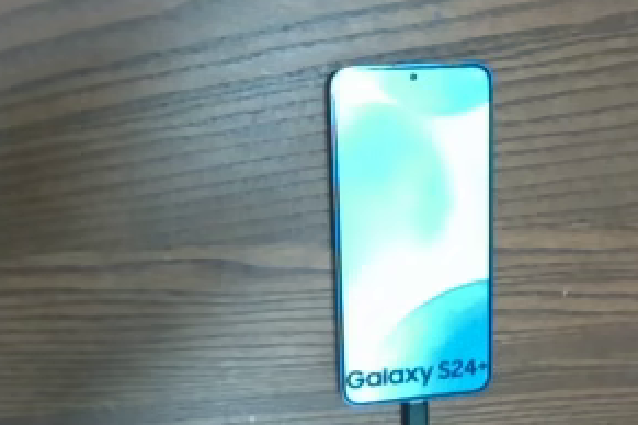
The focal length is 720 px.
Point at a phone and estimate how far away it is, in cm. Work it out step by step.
Location: (411, 108)
Edges: (409, 64), (409, 399)
Size in pixels = 399 - 64 = 335 px
True size ≈ 15.7 cm
Distance = focal length × true size / size in pixels = 720 × 15.7 / 335 = 33.7 cm
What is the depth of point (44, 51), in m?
0.296
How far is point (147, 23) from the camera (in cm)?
30.2
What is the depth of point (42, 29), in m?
0.295
